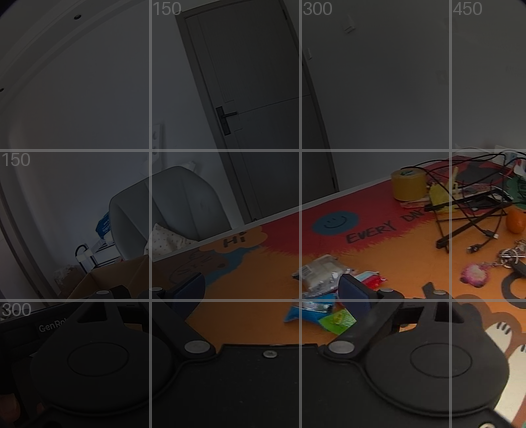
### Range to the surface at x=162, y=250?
About 0.85 m

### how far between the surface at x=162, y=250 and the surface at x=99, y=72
About 1.75 m

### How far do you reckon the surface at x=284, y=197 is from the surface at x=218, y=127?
About 0.79 m

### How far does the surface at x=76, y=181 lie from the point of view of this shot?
About 1.69 m

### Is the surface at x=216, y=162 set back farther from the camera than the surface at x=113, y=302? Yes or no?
Yes

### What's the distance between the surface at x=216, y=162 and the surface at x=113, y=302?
About 1.87 m

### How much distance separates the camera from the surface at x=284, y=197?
About 2.05 m

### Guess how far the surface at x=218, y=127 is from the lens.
About 1.76 m

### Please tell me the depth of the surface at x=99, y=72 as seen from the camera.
About 1.40 m

